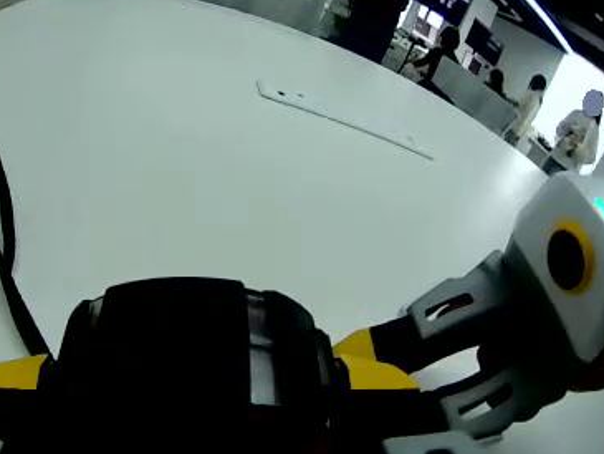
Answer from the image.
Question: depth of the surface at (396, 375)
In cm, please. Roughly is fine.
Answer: 10cm

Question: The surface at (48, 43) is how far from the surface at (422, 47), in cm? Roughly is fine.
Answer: 381cm

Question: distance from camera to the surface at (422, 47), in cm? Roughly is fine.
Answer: 329cm

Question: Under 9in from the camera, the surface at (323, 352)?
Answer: Yes

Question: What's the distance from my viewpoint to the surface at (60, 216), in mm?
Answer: 164mm

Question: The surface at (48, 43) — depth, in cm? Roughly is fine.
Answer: 30cm

